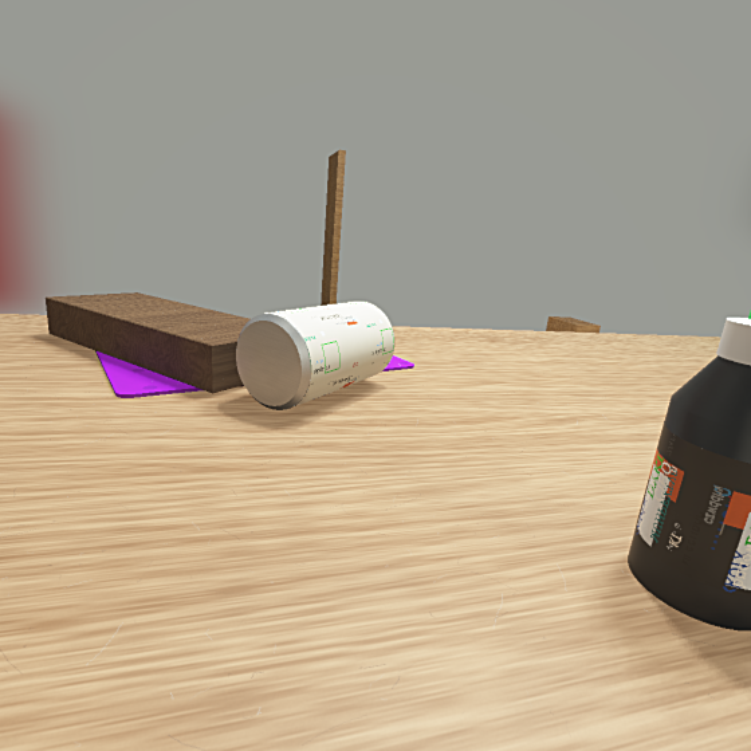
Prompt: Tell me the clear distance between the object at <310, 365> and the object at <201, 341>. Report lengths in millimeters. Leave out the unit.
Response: 13

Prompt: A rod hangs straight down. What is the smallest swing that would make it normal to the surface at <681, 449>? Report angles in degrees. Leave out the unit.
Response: 90

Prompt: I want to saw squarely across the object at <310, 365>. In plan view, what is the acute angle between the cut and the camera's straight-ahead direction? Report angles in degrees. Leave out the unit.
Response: 59

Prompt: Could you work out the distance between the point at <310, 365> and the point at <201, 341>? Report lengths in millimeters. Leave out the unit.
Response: 96

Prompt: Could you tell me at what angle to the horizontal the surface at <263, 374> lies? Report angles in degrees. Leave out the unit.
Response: 90

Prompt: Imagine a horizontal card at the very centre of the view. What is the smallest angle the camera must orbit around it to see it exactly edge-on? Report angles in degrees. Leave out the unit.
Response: 16

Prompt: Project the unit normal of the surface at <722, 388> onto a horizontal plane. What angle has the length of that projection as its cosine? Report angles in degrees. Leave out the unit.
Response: 30

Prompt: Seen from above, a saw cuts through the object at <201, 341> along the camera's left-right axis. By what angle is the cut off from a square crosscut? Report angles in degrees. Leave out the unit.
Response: 58

